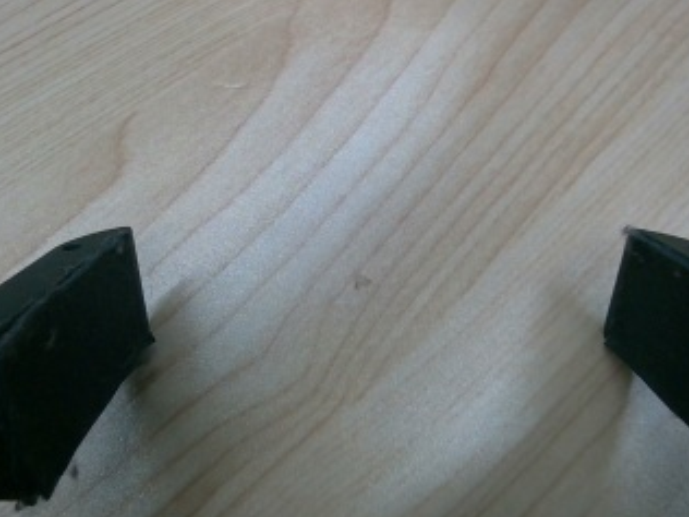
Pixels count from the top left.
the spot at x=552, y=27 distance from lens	0.130m
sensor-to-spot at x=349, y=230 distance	0.105m
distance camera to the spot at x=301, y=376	0.093m
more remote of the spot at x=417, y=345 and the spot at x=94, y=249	the spot at x=417, y=345
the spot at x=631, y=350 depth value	0.083m
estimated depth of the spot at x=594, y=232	0.106m
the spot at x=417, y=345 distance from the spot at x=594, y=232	0.049m
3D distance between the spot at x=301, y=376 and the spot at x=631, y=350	0.060m
